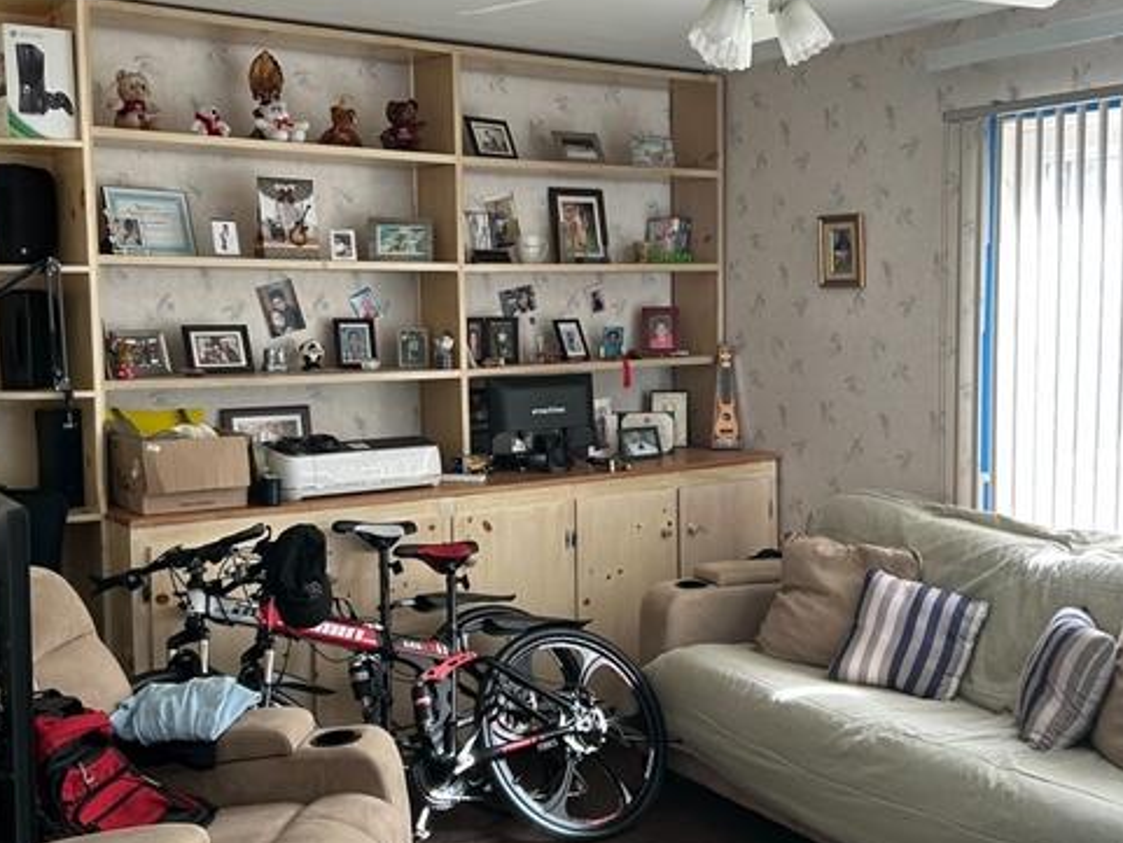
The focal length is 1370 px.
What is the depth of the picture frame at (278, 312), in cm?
480.9
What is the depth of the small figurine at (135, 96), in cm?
428.5
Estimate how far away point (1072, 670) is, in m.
3.514
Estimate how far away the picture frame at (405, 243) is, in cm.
491.8
